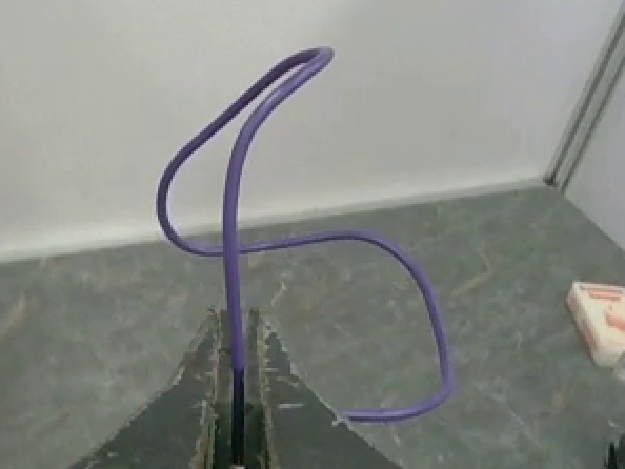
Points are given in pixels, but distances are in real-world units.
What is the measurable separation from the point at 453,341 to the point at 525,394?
0.09 metres

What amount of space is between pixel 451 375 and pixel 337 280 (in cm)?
16.8

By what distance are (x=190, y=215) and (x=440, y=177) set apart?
0.36 metres

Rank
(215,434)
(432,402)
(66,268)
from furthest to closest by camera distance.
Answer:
(66,268)
(432,402)
(215,434)

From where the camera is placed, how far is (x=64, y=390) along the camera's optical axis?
748 millimetres

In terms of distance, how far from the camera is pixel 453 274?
3.284 ft

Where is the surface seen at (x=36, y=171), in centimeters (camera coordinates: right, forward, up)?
(-28.8, 84.2, 6.6)

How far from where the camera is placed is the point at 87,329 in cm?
81.0

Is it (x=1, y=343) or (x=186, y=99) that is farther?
(x=186, y=99)

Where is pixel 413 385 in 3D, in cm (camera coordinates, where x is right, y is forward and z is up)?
(10.1, 84.3, -15.3)

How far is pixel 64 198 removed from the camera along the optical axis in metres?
0.88

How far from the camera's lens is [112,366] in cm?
78.1

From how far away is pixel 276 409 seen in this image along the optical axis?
0.10m

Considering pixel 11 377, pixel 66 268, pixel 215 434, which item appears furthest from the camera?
pixel 66 268

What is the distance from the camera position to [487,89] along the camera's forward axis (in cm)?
107.7

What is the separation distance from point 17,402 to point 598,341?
60.9 cm

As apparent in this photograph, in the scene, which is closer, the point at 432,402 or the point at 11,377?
the point at 11,377

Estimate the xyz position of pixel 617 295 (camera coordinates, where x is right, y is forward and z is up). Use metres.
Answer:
(0.353, 0.985, -0.071)

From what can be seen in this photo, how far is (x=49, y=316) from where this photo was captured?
0.81m

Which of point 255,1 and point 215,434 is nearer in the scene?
point 215,434

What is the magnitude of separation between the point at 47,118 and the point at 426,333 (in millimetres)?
459

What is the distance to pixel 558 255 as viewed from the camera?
1.07 m

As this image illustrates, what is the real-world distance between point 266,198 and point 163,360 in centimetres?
28.6
